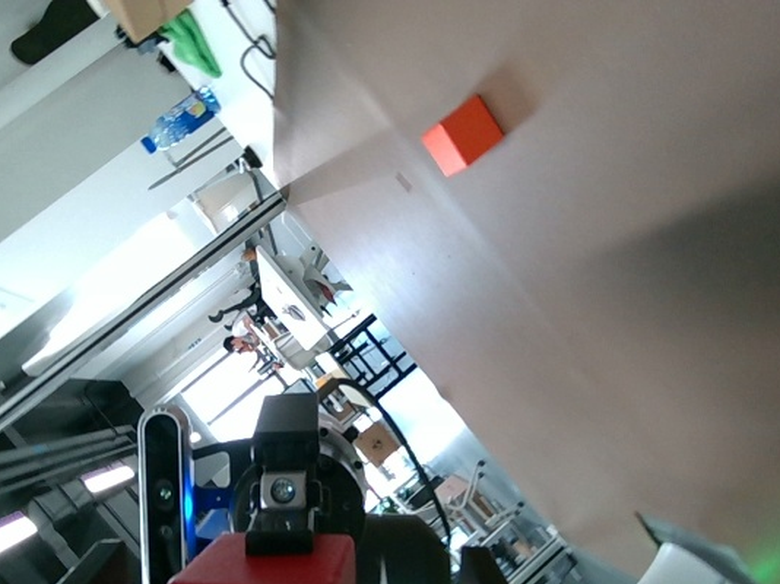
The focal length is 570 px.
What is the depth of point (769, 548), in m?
0.621
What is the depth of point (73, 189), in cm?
239.3
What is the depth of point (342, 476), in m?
0.287
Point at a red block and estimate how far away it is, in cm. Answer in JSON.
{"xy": [460, 137], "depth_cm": 51.4}
